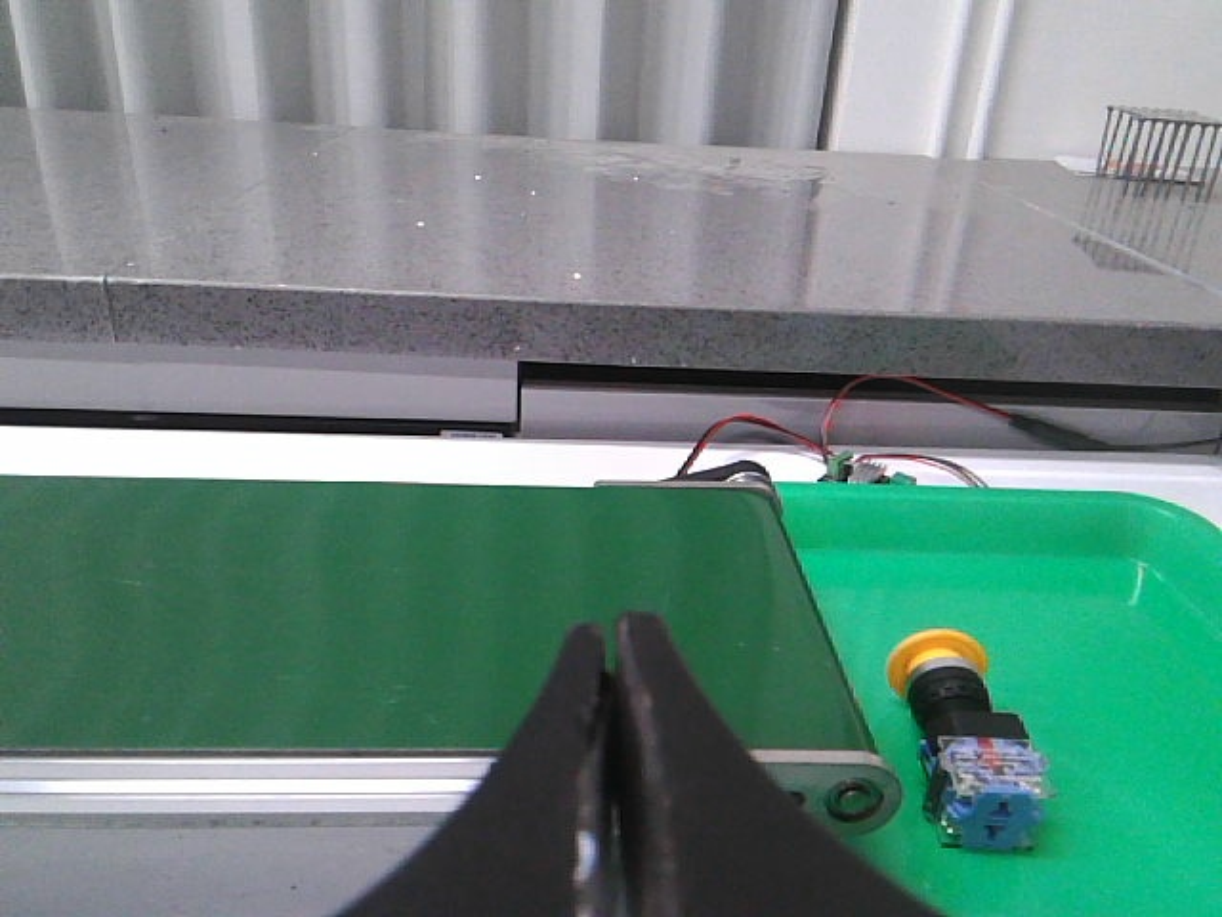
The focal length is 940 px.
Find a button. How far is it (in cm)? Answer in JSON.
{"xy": [965, 734], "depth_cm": 32.6}
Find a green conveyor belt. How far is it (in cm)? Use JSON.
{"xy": [384, 595], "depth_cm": 31.8}
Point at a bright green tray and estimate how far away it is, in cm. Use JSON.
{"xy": [1108, 575], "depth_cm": 47.0}
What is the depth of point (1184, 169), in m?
1.057
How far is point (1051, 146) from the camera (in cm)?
113.5
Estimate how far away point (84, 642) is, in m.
0.289
